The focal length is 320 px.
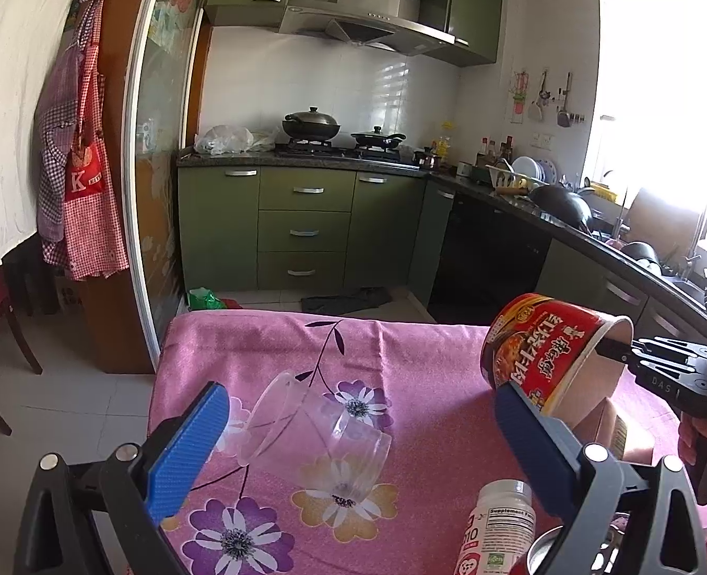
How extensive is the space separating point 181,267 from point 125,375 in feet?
2.144

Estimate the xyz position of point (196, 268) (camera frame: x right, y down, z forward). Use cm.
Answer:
(-80.5, -9.9, 151.0)

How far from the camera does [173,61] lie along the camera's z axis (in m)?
0.956

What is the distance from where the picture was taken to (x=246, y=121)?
1685 mm

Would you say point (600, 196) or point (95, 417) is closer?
point (95, 417)

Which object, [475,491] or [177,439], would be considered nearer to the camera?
[177,439]

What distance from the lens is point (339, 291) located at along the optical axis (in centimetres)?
180.5

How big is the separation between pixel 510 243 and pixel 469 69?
5.215ft

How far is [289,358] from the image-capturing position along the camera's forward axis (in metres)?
0.309

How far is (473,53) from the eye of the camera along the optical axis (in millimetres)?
1501

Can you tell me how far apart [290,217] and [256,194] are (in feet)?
0.673

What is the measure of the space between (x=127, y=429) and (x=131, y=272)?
1.864ft

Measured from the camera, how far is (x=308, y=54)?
159.8cm

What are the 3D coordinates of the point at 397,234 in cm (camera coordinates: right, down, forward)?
(24.0, -29.1, 173.9)

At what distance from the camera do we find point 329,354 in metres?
0.318

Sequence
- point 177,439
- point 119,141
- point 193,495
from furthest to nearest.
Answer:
1. point 119,141
2. point 193,495
3. point 177,439

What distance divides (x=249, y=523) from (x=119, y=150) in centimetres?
98.5

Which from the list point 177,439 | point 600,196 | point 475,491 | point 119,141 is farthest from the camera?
point 600,196

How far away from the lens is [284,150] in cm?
161.7

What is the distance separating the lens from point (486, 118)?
1776 mm

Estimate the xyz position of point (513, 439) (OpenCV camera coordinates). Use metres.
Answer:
(0.051, 0.049, 0.086)

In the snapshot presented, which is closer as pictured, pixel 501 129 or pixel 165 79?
pixel 165 79

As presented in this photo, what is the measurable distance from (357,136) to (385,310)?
101.3 centimetres
